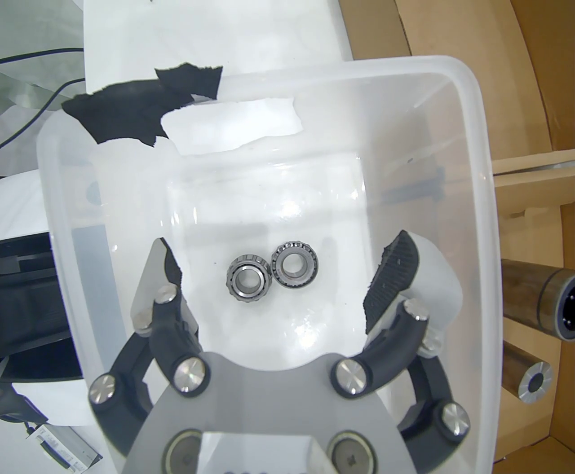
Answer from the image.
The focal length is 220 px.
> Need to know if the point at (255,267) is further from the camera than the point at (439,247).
yes
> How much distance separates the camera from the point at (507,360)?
16.4 cm
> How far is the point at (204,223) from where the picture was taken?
18.1 cm
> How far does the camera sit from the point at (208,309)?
18.3 cm
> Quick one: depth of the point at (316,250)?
18.5 cm
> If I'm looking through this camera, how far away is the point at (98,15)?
17.1 cm
